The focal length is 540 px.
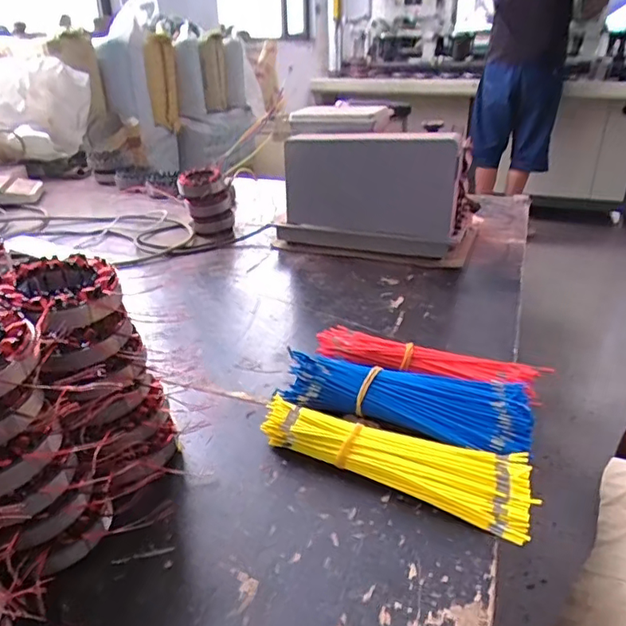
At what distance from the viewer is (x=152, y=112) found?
2021 millimetres

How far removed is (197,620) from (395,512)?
169 mm

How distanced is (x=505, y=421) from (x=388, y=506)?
0.449ft

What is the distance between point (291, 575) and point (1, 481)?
0.675ft

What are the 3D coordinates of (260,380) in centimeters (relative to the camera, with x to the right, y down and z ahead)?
(-6.0, 7.6, 60.5)

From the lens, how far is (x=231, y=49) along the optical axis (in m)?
2.65

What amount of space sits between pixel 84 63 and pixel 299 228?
128.4 centimetres

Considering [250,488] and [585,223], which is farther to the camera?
[585,223]

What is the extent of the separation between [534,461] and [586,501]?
0.13 meters

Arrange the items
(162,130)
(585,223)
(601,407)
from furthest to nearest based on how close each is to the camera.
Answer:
(585,223) > (162,130) > (601,407)

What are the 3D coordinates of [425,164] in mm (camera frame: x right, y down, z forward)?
(188, -248, 897)

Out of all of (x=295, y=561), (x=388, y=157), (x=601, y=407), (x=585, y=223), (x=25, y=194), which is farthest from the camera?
(x=585, y=223)

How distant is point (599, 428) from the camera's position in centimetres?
136.1

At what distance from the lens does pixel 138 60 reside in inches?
75.39

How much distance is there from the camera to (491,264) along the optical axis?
0.92m

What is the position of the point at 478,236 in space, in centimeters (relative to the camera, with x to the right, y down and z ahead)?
(30.8, -14.3, 100.2)

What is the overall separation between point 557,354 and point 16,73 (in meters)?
1.83

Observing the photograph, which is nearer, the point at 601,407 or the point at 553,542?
the point at 553,542

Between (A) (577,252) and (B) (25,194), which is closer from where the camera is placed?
(B) (25,194)

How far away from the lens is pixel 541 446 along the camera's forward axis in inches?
49.73

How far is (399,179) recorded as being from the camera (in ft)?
3.11

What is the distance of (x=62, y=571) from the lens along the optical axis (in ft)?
1.30

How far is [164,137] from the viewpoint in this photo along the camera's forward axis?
2.11 metres
